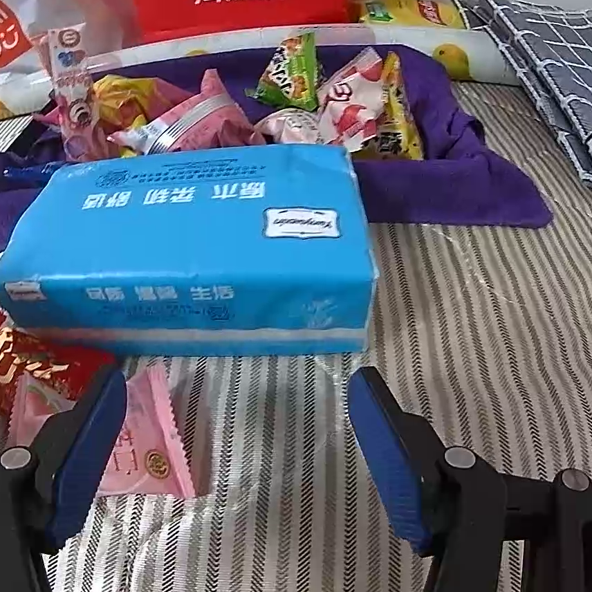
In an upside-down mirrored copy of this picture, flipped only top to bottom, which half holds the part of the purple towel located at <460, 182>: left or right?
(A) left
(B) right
B
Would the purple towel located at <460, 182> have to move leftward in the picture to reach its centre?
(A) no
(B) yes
B
